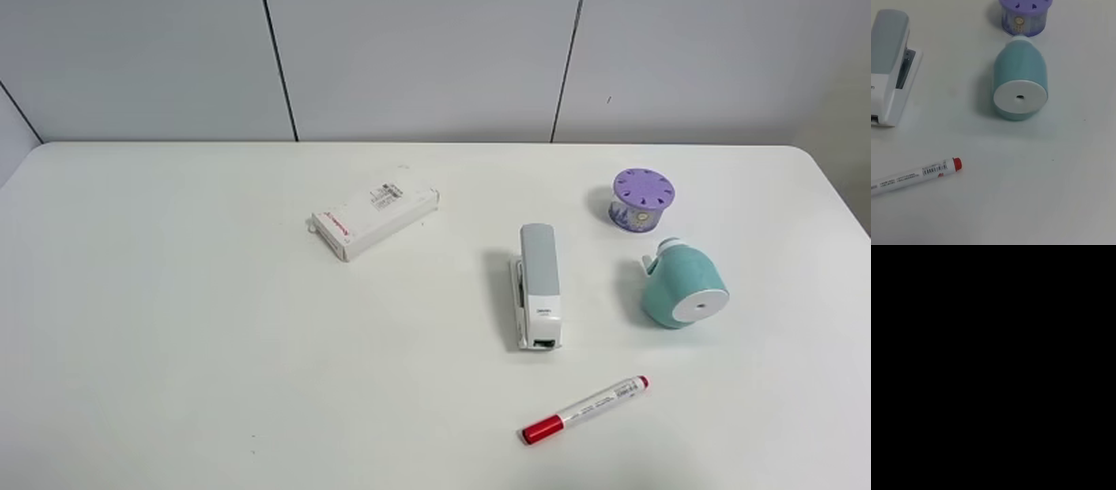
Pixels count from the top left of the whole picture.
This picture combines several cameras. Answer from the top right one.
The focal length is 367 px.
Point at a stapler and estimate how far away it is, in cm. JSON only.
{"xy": [884, 66], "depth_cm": 41.9}
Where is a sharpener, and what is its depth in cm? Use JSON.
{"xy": [1020, 80], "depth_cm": 38.2}
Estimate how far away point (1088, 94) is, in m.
0.484
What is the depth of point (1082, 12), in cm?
58.4
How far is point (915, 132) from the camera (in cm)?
44.4
